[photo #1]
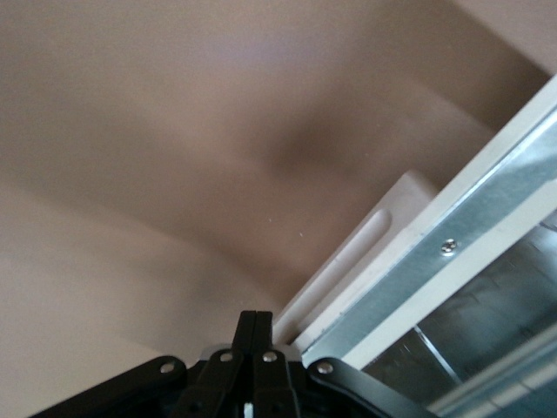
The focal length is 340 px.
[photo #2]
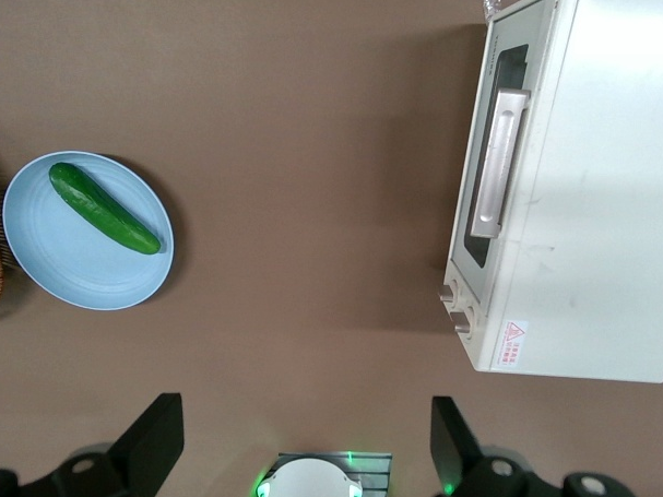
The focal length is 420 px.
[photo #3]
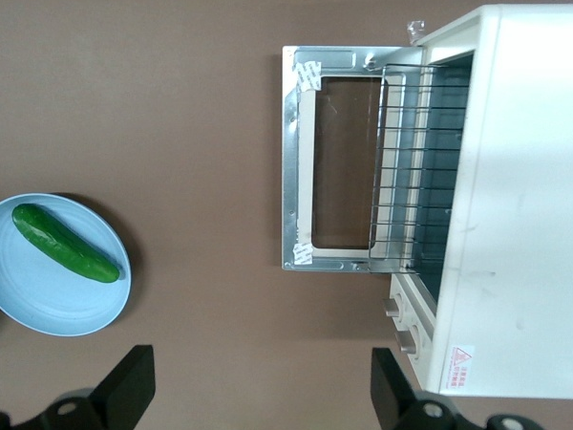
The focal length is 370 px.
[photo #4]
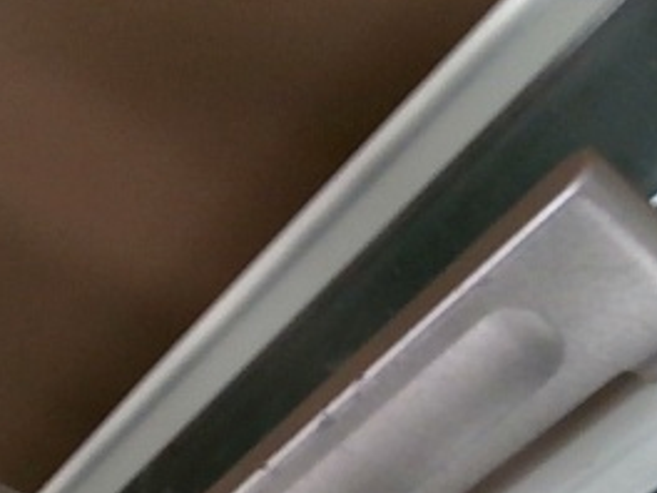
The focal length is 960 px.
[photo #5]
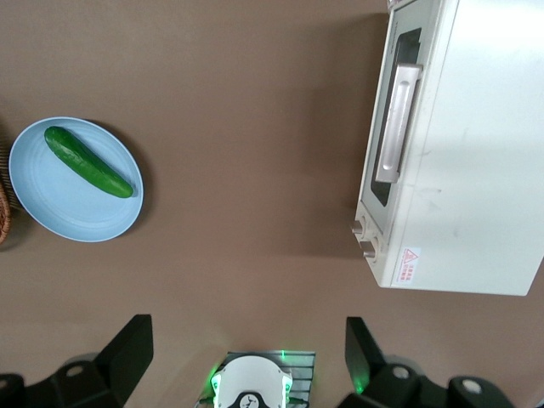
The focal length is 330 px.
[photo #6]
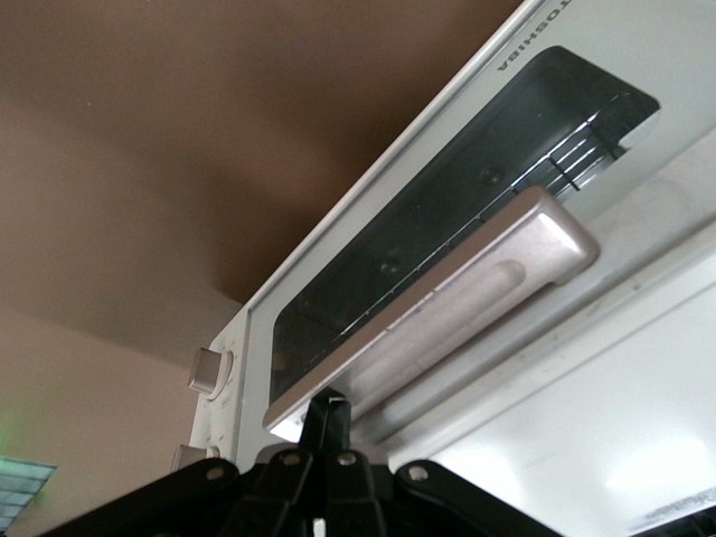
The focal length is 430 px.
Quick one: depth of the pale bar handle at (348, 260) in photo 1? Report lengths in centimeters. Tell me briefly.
It's roughly 16.2 cm from the lens.
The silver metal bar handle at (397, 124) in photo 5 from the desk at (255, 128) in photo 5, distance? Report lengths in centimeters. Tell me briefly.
My estimate is 25.6 cm.
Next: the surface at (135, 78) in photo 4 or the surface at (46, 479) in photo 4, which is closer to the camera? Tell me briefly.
It's the surface at (135, 78) in photo 4.
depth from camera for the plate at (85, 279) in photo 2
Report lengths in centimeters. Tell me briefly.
About 61.5 cm from the camera.
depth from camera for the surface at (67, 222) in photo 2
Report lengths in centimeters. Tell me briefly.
I'd say 58.8 cm.
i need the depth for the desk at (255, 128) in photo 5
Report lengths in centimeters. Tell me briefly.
55.7 cm or so.
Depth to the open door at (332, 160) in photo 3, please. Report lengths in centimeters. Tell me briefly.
It's roughly 50.9 cm from the lens.
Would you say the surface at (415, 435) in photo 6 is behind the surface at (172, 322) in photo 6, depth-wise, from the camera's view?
No.
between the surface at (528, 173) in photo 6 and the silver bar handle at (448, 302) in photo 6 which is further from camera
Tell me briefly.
The surface at (528, 173) in photo 6, I'd say.
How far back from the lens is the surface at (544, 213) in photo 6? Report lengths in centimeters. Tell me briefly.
The depth is 11.1 cm.
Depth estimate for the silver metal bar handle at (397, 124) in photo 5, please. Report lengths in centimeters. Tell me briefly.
Around 37.1 cm.
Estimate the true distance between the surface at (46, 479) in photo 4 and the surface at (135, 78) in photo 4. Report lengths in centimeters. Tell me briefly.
16.9 cm
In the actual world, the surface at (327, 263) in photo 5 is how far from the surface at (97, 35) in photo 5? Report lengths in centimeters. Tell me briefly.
roughly 55.9 cm
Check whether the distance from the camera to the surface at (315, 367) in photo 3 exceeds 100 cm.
No.
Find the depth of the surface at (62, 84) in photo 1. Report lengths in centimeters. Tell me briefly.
Somewhere near 17.3 cm.
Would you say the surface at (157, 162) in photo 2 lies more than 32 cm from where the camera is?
Yes.
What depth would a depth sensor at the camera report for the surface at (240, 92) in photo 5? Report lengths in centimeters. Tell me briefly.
About 53.5 cm.
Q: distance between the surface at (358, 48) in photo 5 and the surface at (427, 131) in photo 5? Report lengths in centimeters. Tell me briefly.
~23.0 cm
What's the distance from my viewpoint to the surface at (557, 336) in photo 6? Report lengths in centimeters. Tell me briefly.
That's 12.3 cm.
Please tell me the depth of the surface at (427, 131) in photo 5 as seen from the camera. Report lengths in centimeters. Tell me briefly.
About 35.7 cm.
